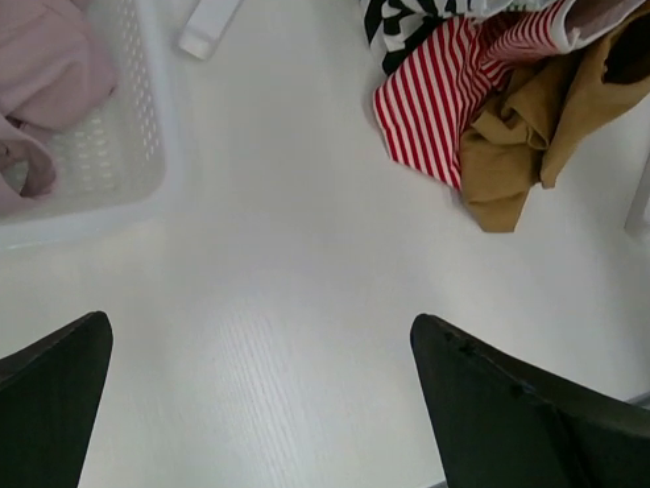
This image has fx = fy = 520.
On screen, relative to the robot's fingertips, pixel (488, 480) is lower.
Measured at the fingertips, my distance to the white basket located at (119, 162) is 12.6 in.
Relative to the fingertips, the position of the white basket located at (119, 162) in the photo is higher.
